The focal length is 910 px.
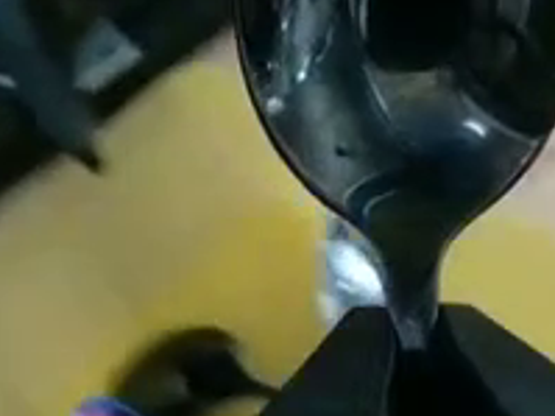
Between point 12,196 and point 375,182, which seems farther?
point 12,196

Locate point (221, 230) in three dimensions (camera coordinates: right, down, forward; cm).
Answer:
(-2.3, 0.9, 38.5)

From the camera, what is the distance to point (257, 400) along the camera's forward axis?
320 millimetres

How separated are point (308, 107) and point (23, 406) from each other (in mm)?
297

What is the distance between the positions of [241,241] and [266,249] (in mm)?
14

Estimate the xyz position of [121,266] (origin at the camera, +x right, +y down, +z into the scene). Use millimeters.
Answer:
(-66, 25, 395)

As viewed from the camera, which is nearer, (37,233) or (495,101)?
(495,101)

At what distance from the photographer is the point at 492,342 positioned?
0.312ft

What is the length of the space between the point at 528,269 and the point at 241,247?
119mm

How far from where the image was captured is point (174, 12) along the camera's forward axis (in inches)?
19.44

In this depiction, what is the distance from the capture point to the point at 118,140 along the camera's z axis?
0.454 metres

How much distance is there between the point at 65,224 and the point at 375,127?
34.3 cm

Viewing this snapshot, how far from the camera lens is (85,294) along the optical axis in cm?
39.3

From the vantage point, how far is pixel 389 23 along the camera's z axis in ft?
0.331

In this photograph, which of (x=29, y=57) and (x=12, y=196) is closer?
(x=29, y=57)

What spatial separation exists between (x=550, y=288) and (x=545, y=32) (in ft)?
0.731

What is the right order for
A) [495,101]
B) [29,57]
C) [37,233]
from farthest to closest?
[37,233], [29,57], [495,101]

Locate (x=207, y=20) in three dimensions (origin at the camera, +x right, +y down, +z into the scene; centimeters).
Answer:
(-3.6, -9.9, 48.8)

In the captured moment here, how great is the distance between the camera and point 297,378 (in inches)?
3.45

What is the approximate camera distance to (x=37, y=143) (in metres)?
0.472

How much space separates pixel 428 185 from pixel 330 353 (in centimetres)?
2.3

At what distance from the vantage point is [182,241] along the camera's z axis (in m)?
0.391

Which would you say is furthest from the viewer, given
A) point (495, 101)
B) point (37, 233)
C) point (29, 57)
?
point (37, 233)
